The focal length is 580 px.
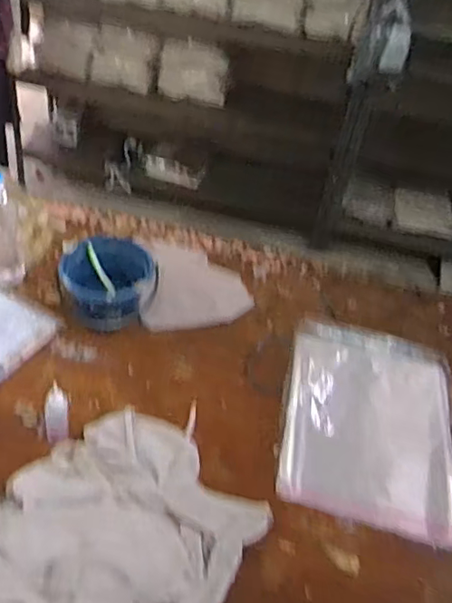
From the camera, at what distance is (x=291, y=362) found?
1.203m

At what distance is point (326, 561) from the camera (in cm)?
95.2

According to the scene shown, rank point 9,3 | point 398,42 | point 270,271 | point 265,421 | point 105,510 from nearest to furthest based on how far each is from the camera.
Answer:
1. point 105,510
2. point 265,421
3. point 270,271
4. point 398,42
5. point 9,3

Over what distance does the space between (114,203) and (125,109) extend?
461 millimetres

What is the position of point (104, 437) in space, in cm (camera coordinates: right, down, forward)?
(-21.1, 23.2, 100.2)

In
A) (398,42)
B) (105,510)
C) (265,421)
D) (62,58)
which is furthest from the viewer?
(62,58)

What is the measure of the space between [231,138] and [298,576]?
1.912 meters

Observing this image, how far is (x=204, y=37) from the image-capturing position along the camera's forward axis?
2.203 metres

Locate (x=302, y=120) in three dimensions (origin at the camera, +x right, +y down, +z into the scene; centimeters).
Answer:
(30.7, -74.0, 231.8)

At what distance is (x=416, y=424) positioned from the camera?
44.22 inches

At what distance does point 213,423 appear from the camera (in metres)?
1.095

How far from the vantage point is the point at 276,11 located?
2.098 metres

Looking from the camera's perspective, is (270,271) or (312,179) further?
(312,179)

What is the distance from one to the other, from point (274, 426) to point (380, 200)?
73.85 inches

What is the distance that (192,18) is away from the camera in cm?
216.7

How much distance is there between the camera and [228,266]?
1.416 m

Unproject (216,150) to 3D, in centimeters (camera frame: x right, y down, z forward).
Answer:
(-4.2, -67.3, 252.2)

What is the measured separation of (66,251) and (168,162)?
1.522m

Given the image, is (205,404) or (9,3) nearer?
(205,404)

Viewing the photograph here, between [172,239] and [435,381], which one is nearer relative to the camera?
[435,381]

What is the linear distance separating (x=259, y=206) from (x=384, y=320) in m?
1.290

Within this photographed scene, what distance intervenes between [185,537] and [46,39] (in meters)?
2.216

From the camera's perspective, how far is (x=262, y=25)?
2.145m
